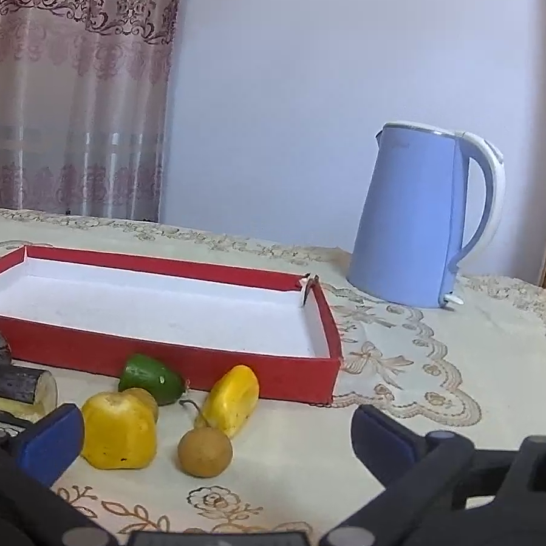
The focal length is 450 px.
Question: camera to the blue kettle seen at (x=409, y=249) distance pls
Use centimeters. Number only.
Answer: 52.8

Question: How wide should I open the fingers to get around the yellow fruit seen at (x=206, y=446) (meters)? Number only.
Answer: 0.027

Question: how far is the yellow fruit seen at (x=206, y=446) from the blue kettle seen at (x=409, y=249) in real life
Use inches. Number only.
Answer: 16.5

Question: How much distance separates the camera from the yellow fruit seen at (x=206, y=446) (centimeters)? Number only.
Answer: 21.2

